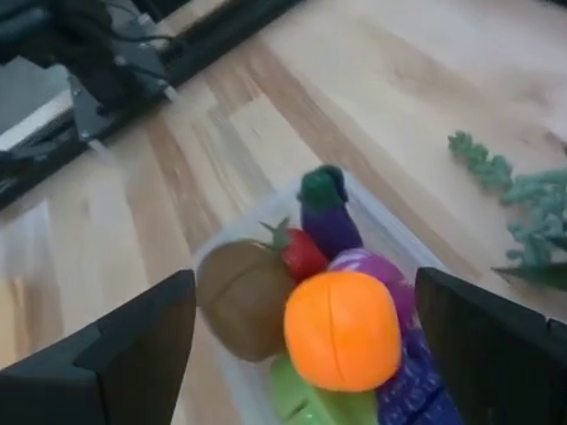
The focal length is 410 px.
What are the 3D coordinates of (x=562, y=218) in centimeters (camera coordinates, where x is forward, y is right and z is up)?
(18.7, 12.5, -0.3)

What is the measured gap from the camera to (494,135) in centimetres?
29.4

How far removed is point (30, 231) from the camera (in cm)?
43.8

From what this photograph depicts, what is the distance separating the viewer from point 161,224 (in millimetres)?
369

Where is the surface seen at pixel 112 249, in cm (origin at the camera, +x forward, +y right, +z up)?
(37.6, -16.0, -3.5)

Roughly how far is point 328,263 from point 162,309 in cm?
17.5

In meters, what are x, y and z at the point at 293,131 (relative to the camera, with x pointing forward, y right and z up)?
(0.371, 0.009, 0.073)

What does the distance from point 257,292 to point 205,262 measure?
3.8 cm

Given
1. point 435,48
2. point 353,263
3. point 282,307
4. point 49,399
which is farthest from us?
point 435,48

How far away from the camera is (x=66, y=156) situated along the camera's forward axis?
47.6 centimetres

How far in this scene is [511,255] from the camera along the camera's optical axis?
0.808ft

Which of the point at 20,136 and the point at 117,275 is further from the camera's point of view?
the point at 20,136

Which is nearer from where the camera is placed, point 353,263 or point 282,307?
point 282,307

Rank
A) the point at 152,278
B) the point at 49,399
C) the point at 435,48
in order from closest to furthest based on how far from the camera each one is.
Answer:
the point at 49,399, the point at 152,278, the point at 435,48

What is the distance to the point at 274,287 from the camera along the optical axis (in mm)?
204

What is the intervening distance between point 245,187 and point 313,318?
0.656 feet

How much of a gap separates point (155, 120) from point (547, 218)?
1.301 ft

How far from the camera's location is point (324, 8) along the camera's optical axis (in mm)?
459

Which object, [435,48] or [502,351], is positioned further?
[435,48]

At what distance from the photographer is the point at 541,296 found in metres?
0.23

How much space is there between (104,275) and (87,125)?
0.660ft

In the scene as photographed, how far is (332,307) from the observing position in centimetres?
17.2

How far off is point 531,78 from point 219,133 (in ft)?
0.88
